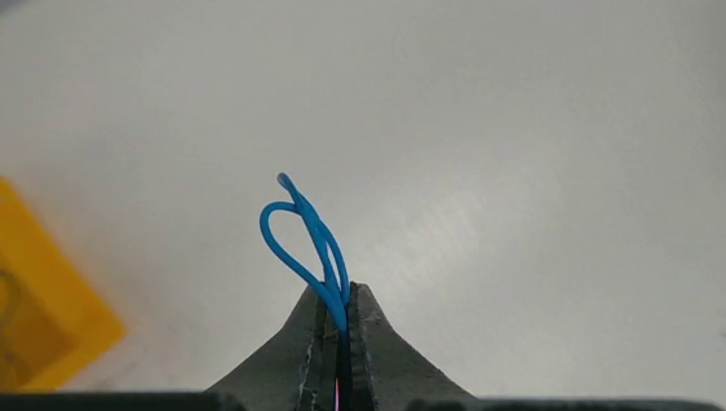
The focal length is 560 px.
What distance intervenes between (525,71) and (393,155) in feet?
0.40

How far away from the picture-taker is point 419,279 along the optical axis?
394 millimetres

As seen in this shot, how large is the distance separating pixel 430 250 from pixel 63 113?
0.870 feet

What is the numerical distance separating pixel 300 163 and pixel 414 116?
90 mm

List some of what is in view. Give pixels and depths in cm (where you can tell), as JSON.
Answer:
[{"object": "thin blue cable", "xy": [304, 242]}, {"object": "yellow bin", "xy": [40, 287], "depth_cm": 30.3}]

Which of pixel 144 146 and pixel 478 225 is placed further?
pixel 478 225

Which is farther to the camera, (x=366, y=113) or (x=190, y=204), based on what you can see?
(x=366, y=113)

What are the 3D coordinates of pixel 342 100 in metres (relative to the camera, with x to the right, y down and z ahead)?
(-0.015, -0.074, 0.396)

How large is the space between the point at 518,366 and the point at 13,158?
0.38m

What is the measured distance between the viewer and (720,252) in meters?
0.44

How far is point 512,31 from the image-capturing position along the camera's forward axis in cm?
42.5

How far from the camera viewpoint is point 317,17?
399mm

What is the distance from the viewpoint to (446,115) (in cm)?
40.9

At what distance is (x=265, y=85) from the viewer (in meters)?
0.39

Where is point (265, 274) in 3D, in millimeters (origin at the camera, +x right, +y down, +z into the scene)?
(-67, 48, 374)

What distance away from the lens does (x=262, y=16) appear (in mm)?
392

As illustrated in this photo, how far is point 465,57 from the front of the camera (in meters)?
0.42

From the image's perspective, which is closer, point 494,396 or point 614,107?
point 494,396
